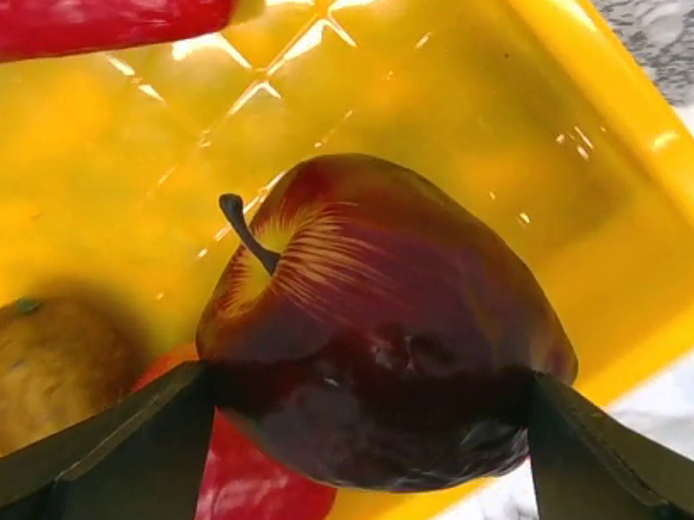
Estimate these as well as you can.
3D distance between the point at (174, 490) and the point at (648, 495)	8 cm
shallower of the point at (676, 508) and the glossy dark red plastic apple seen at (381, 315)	the point at (676, 508)
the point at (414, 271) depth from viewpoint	13 cm
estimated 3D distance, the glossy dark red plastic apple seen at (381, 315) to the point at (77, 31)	12 cm
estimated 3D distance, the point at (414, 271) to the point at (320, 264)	2 cm
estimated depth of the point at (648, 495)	8 cm
